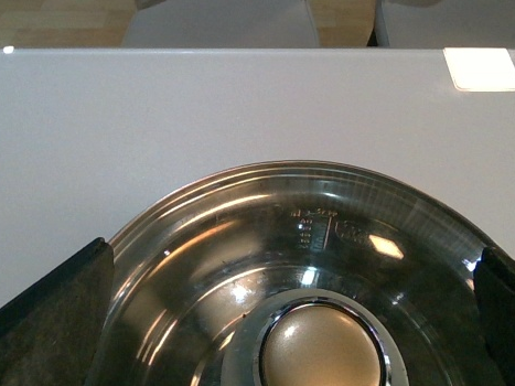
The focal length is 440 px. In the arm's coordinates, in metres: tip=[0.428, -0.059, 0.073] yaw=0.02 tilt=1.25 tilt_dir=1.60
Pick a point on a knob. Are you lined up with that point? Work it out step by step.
Knob: at (324, 363)
Going straight down, the gripper lands at: (278, 348)
Gap right in the image ≈ 0.015 m
Gap up in the image ≈ -0.005 m
Image right, in the arm's axes = (cos(yaw), sin(yaw)) = (cos(0.02), sin(0.02)) = (1.000, 0.020)
Image up, in the arm's axes = (-sin(yaw), cos(yaw)) = (-0.020, 1.000)
Move = gap right × image right + gap up × image up = 0.015 × (1.000, 0.020) + (-0.005) × (-0.020, 1.000) = (0.015, -0.005) m
New position = tip + move = (0.428, -0.059) + (0.015, -0.005) = (0.443, -0.064) m
Length of the move = √(0.015² + (-0.005)²) = 0.016 m
Lined up (within 0.02 m)? 0.016 < 0.02, so yes
